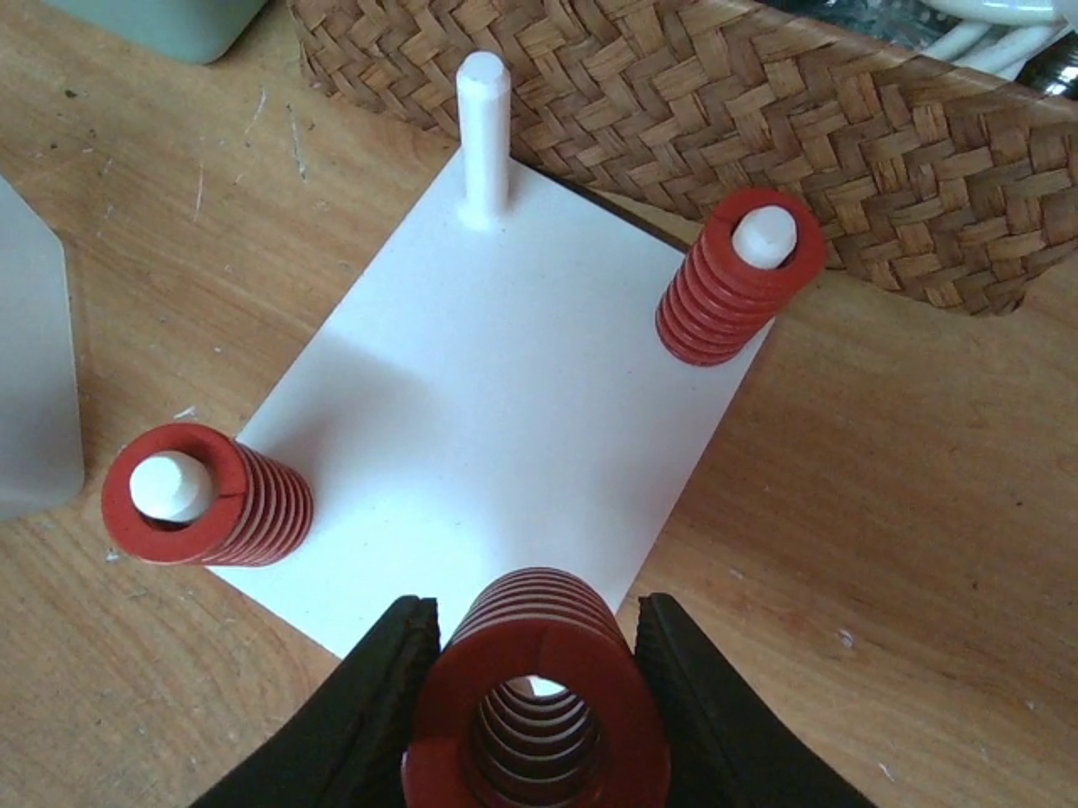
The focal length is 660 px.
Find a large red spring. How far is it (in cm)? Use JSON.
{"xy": [496, 744], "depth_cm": 8.7}
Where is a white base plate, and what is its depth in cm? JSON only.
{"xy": [489, 416], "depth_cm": 19.8}
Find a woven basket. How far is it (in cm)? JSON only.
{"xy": [933, 169], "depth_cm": 16.9}
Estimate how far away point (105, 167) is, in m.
0.231
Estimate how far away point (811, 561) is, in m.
0.205
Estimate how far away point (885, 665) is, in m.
0.197
